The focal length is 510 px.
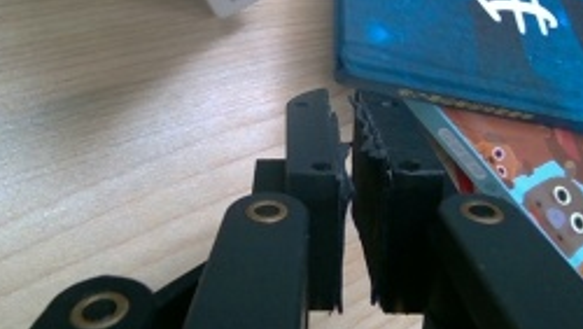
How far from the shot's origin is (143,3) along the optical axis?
149 mm

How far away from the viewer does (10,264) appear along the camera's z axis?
0.122 metres

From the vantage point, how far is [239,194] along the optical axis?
14.5cm

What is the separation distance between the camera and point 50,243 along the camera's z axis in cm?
12.6

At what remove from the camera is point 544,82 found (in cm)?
16.0

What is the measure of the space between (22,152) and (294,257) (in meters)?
0.095

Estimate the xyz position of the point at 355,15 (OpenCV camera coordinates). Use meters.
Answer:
(0.018, -0.043, 0.142)

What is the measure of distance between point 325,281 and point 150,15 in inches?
4.05

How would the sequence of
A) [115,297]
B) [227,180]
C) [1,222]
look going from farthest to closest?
1. [227,180]
2. [1,222]
3. [115,297]

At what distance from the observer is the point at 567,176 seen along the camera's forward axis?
6.36 inches

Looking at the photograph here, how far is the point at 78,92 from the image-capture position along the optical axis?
136 mm

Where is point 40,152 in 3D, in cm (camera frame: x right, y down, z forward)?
(-6.4, -0.3, 13.0)

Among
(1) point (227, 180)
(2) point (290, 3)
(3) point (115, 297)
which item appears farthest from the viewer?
(2) point (290, 3)

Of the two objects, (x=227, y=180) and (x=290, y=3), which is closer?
(x=227, y=180)

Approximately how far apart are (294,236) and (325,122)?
0.101ft

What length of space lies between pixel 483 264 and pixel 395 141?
29mm

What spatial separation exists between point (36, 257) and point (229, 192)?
51 mm

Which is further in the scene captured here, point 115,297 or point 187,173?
point 187,173

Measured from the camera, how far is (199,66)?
0.493 ft

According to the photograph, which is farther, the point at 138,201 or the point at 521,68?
the point at 521,68

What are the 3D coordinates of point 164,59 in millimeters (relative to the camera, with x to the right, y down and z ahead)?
(-37, -31, 147)

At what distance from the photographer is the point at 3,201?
4.90 inches

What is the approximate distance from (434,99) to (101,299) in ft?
0.376
